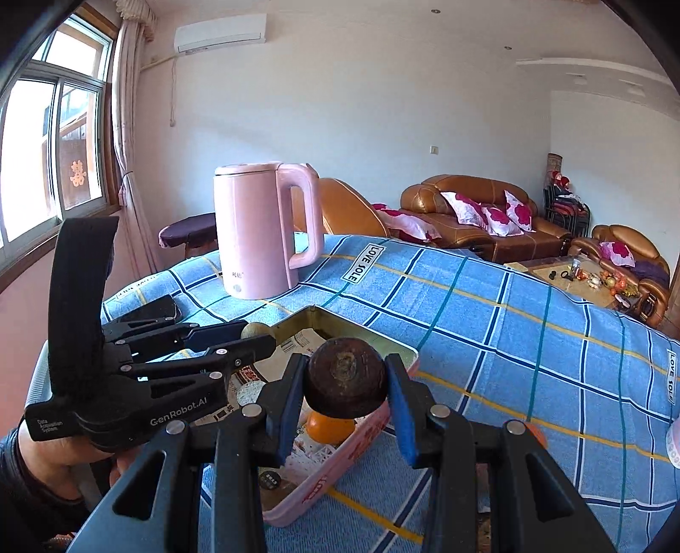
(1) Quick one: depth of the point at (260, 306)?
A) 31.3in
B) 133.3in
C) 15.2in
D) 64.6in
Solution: C)
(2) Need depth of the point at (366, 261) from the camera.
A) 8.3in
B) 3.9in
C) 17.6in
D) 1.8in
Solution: C)
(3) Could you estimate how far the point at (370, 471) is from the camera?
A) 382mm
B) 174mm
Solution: B)
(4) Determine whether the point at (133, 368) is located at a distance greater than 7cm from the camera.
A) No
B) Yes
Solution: B)
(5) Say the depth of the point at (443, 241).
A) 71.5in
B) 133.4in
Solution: A)
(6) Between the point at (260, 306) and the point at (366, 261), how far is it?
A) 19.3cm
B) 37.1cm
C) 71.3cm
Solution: A)
